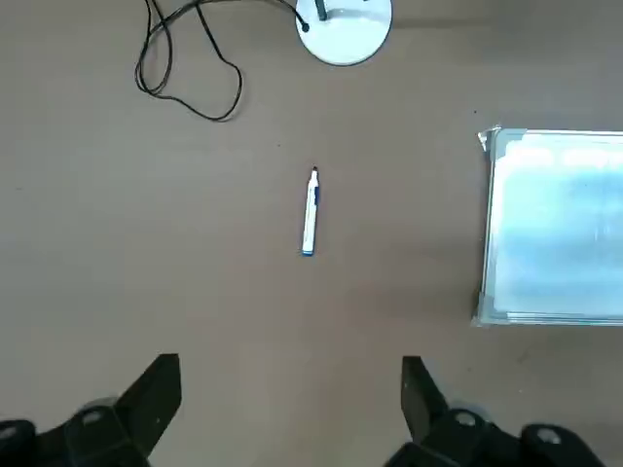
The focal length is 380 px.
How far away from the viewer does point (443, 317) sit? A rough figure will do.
60 centimetres

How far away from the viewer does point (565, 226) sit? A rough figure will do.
57 centimetres

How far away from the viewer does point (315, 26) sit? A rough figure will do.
55 centimetres

